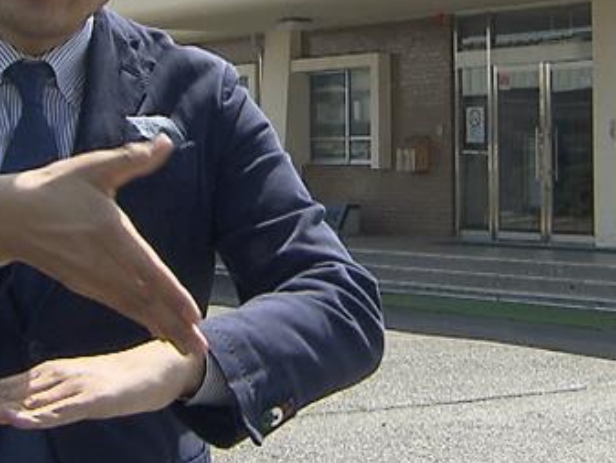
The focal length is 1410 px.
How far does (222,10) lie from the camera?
1813cm

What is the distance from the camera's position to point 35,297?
1.58m

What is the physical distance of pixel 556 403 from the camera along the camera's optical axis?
871 cm

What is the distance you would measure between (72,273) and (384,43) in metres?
18.1

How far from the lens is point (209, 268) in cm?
181

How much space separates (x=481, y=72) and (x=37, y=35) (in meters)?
16.5

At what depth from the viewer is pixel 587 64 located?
1667cm

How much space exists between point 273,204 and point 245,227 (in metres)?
0.05

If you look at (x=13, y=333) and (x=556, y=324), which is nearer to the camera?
(x=13, y=333)

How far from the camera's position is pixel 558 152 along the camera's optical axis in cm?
1713

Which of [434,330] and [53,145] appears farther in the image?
[434,330]

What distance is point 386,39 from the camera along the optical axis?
1911 cm

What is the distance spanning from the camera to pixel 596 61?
1634 cm

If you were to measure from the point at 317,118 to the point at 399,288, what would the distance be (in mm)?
5605

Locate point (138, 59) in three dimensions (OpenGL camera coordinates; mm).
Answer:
(-216, 218, -1766)

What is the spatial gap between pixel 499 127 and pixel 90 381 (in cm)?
1662

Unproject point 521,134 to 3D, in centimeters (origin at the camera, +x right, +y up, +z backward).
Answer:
(264, 121, -1751)

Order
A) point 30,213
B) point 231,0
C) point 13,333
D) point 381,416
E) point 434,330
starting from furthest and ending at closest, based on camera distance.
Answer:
point 231,0 > point 434,330 > point 381,416 > point 13,333 > point 30,213

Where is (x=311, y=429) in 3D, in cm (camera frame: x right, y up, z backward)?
(2, -108, -785)

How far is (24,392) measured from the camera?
1.36m

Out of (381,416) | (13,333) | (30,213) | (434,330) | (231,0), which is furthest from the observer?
(231,0)

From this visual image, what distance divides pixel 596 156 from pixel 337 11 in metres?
3.95

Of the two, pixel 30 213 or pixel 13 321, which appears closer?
pixel 30 213
